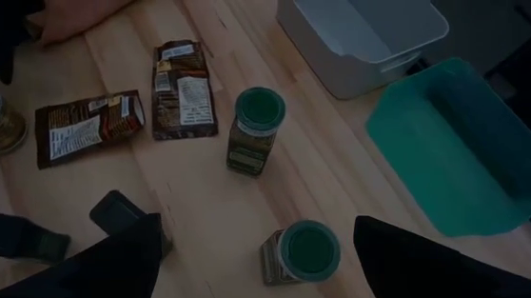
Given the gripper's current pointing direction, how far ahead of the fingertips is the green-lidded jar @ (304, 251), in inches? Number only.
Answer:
3.7
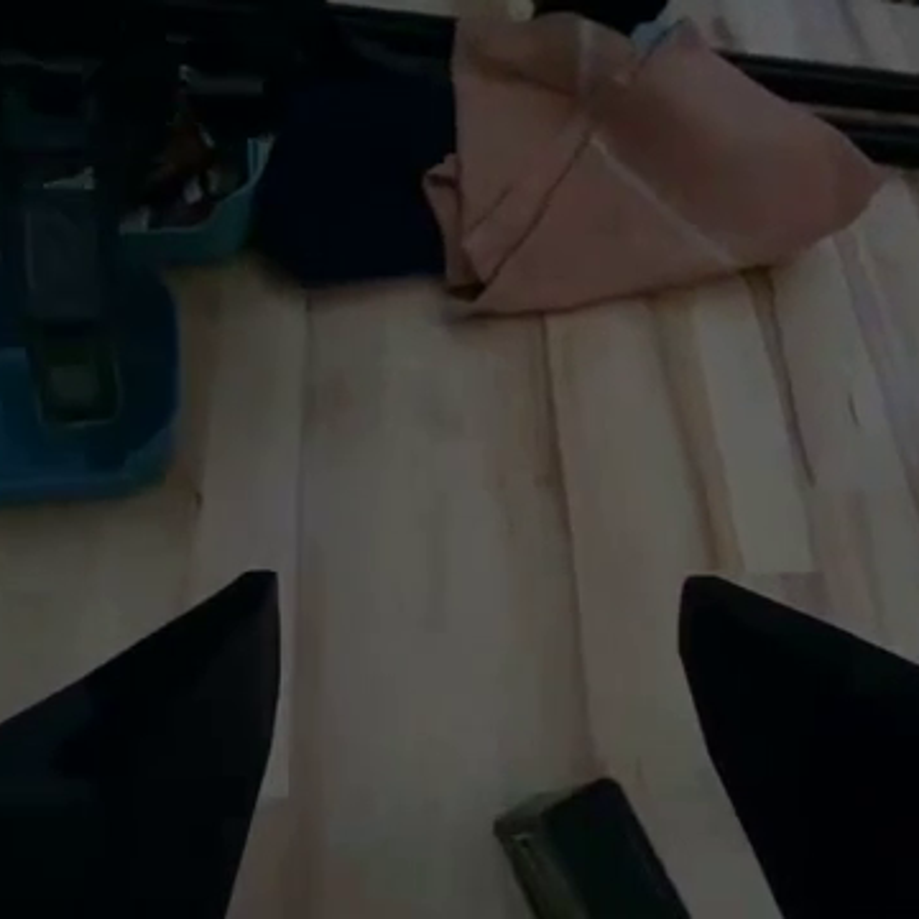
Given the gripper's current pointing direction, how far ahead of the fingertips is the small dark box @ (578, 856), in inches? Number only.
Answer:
4.8
